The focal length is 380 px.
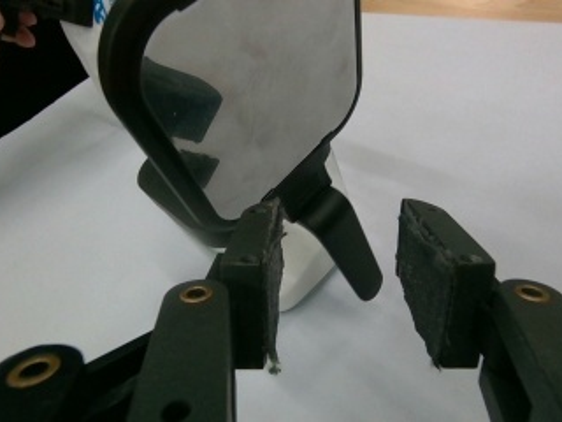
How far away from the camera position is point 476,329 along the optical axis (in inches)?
2.85

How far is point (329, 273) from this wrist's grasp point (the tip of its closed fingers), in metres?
0.099

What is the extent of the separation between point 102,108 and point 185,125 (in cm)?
42.5

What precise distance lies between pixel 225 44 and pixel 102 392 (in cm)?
6.9

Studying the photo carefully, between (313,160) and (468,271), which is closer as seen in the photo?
(468,271)

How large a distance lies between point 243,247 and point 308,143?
0.173 ft

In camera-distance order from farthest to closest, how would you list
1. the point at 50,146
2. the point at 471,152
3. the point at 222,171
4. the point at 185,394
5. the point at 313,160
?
the point at 50,146, the point at 471,152, the point at 313,160, the point at 222,171, the point at 185,394

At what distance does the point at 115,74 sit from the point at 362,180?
7.40 inches

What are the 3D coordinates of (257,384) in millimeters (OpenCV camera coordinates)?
(-11, 82, 182)

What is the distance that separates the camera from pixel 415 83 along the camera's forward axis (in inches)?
11.19

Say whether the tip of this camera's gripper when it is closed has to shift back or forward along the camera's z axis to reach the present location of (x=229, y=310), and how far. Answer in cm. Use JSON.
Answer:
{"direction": "back", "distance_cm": 4.3}

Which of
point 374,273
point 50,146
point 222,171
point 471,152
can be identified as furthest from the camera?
point 50,146

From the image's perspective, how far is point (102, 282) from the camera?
0.871 ft

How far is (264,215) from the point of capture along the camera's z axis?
9.4cm

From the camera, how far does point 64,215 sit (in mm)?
335

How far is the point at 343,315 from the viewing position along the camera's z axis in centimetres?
18.8

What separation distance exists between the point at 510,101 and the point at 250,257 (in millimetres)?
240

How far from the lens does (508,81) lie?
249mm

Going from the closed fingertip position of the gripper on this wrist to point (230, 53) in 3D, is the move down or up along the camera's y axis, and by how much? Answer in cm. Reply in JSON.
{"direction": "up", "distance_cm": 4.0}

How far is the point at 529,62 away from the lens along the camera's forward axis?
0.255 m

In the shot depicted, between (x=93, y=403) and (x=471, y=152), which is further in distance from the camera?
(x=471, y=152)

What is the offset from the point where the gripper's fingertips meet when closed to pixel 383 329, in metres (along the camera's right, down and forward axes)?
(0.031, 0.049, 0.064)

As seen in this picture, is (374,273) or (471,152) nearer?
(374,273)

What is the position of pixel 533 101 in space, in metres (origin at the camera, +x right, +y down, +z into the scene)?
(0.161, -0.070, 0.231)

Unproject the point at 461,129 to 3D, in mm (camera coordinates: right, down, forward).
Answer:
(116, -53, 237)

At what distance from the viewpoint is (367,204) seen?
0.226m

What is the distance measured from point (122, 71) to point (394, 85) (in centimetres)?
26.0
